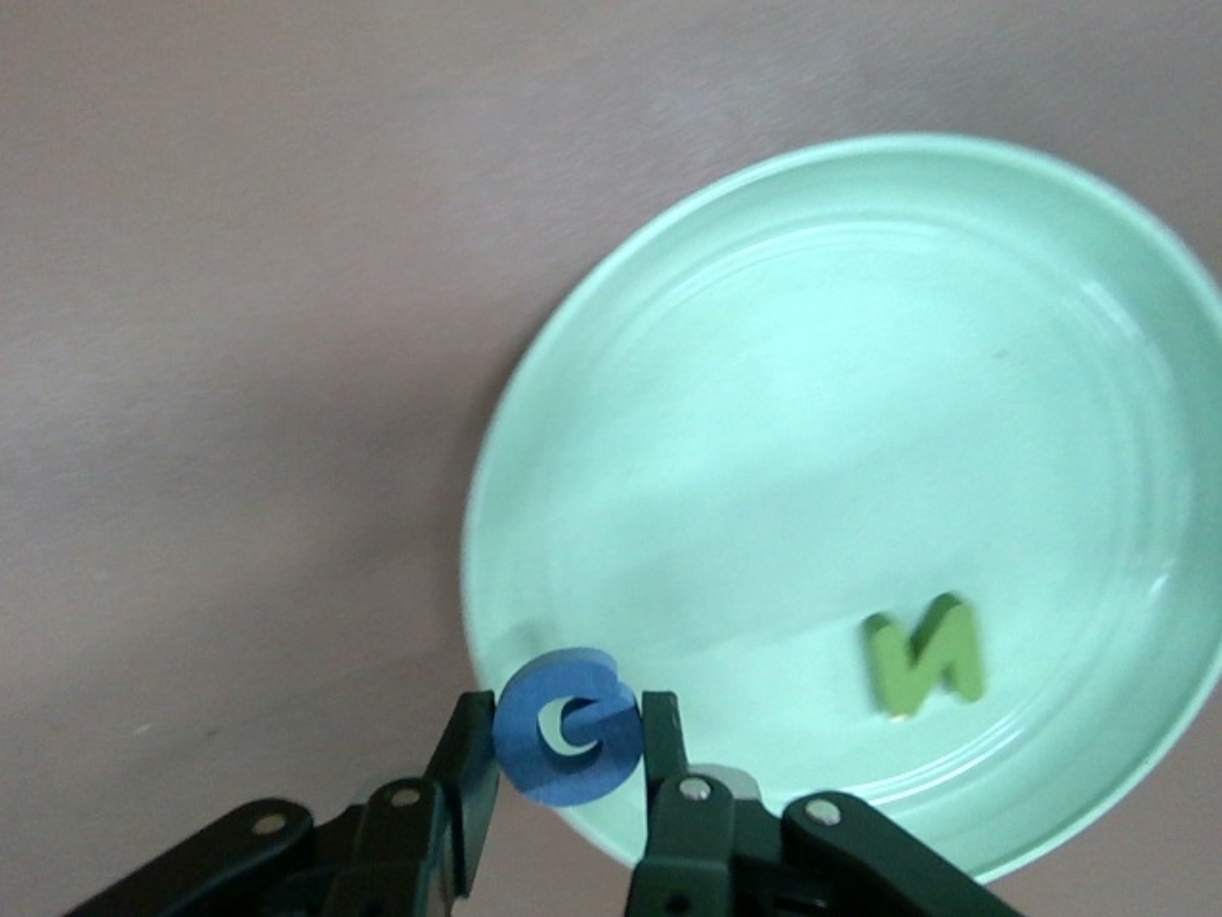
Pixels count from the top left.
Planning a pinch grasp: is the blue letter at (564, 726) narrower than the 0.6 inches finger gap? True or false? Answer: False
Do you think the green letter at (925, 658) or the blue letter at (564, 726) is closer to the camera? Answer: It looks like the blue letter is nearer.
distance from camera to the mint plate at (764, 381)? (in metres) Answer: Depth: 0.188 metres.
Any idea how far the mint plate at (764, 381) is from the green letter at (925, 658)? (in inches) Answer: Approximately 3.5 inches.
